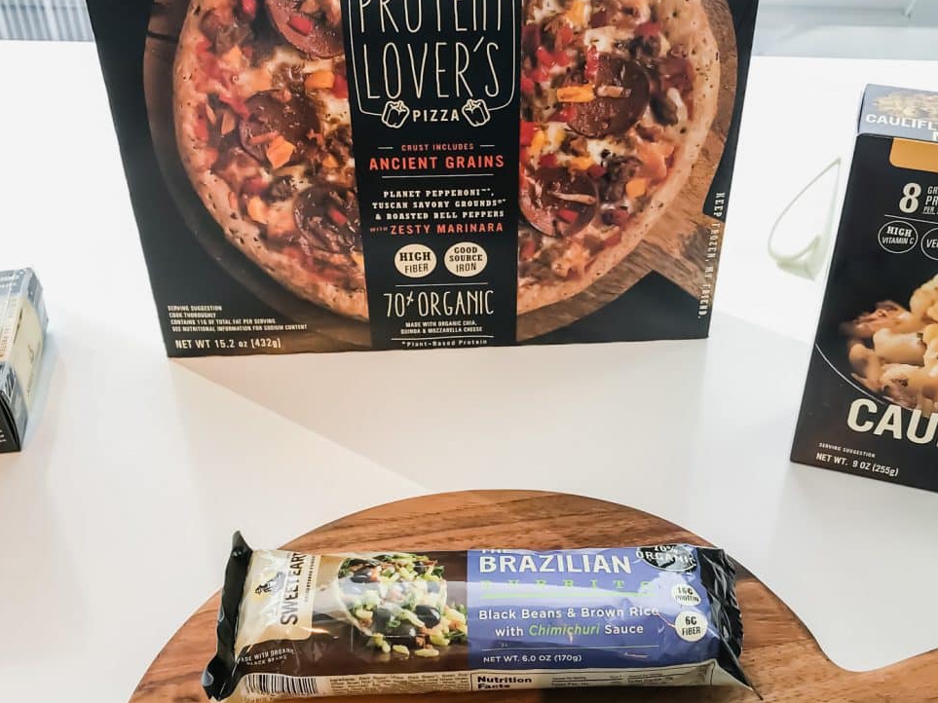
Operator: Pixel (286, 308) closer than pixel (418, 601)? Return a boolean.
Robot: false
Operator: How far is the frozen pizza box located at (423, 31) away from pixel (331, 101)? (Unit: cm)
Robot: 4.5
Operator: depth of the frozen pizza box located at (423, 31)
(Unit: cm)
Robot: 69.1
